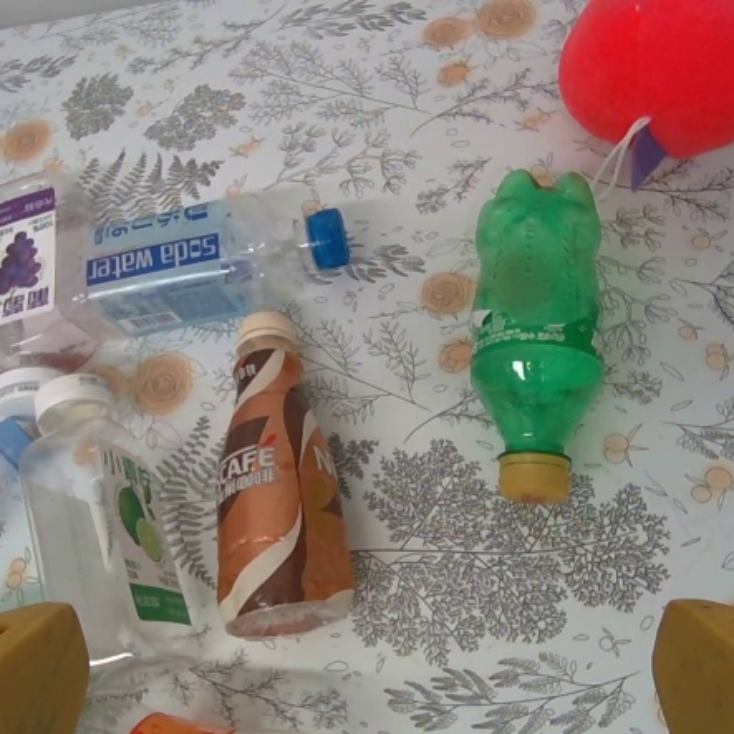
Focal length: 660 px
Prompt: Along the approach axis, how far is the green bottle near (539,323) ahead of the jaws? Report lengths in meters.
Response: around 0.201 m

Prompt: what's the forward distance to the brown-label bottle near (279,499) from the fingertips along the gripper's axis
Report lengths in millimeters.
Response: around 165 mm

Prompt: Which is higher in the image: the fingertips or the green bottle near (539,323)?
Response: the green bottle near (539,323)

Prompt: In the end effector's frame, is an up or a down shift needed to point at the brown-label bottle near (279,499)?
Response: down

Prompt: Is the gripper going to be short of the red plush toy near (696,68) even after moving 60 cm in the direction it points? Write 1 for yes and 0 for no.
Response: 0

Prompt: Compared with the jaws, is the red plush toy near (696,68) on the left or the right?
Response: right

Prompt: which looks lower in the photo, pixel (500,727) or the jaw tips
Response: pixel (500,727)

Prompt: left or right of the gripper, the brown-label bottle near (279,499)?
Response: left

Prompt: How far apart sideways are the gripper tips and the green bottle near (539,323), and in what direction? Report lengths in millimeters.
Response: 75 mm to the right

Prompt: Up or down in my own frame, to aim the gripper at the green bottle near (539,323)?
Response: down

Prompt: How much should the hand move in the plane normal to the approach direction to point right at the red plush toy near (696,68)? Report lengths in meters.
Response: 0.150 m to the right; 0.076 m up

